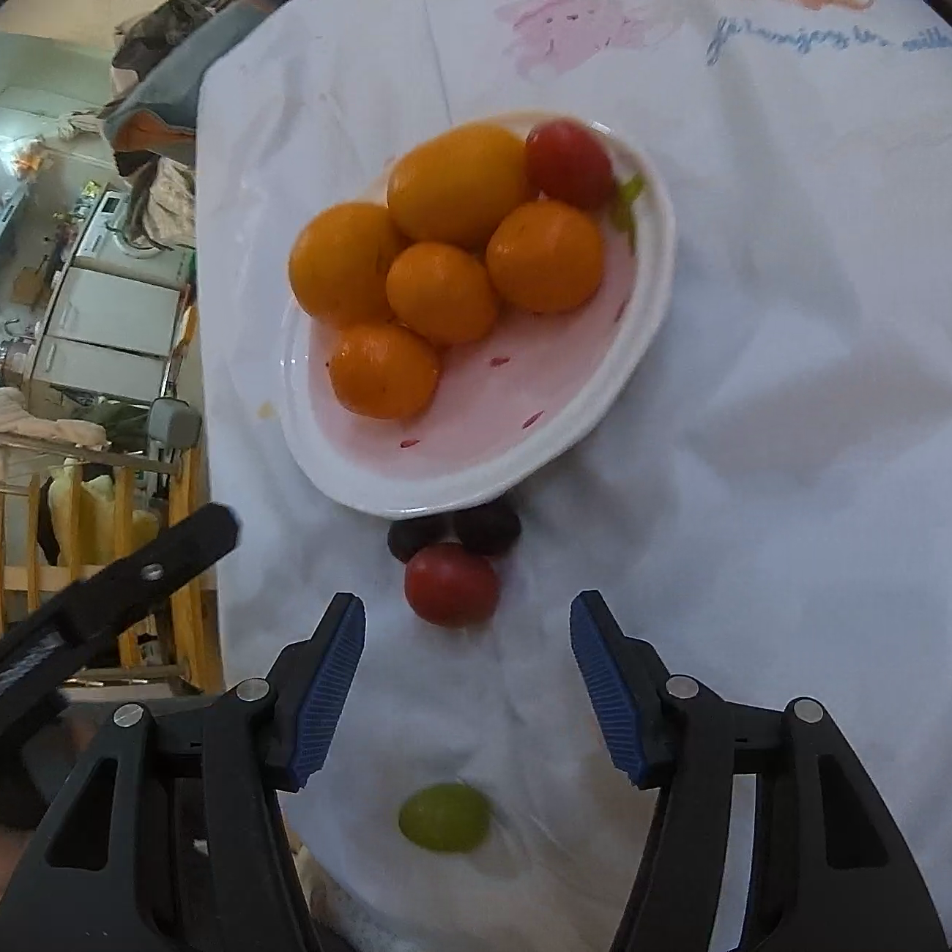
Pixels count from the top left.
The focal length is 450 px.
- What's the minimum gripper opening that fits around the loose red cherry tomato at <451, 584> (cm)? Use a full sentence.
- Measured across, the loose red cherry tomato at <451, 584> comes to 3.5cm.
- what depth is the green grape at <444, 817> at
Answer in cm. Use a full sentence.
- Looking through the camera, the green grape at <444, 817> is about 12.8cm away.
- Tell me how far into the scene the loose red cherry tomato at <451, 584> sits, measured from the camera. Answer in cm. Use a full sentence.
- The camera sees the loose red cherry tomato at <451, 584> at a depth of 15.2cm.
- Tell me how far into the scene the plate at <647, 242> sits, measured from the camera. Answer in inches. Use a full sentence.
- The distance from the camera to the plate at <647, 242> is 4.8in.
